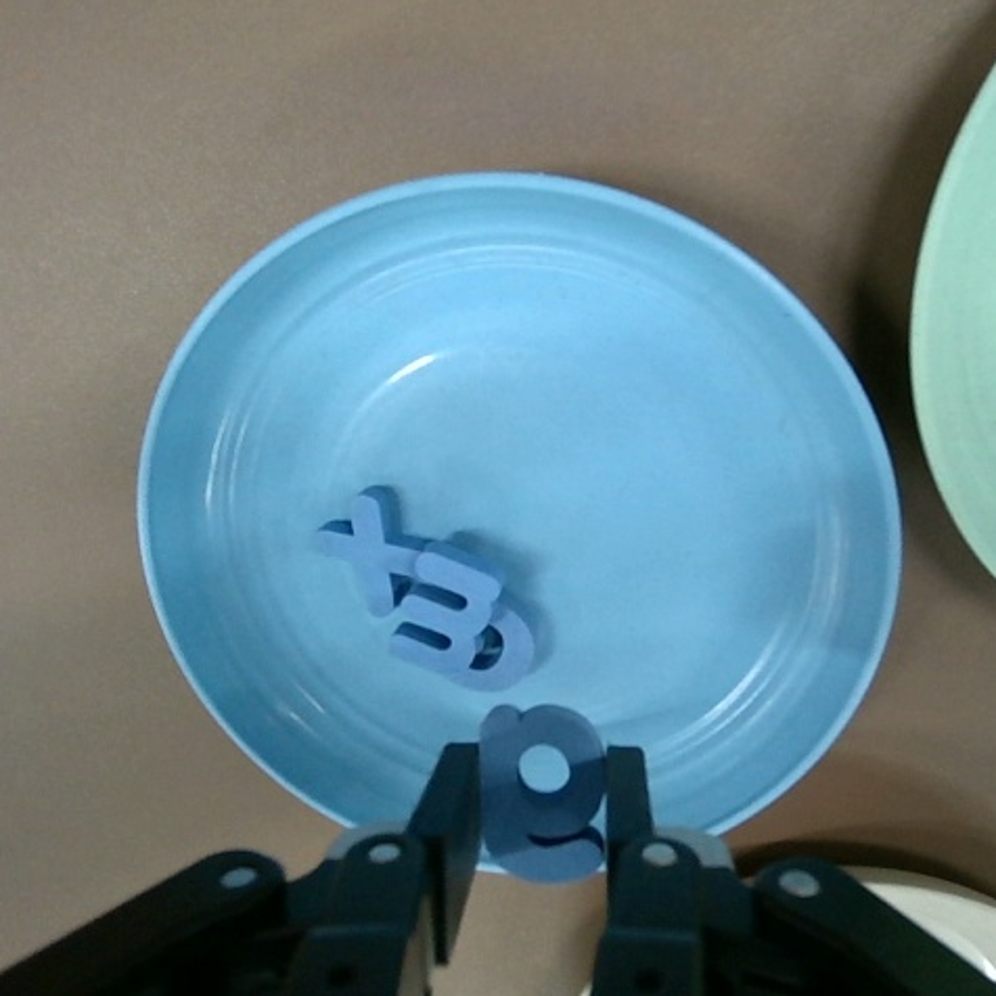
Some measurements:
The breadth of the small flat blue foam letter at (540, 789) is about 2.2 cm.
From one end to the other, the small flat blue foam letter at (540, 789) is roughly 3.1 cm.
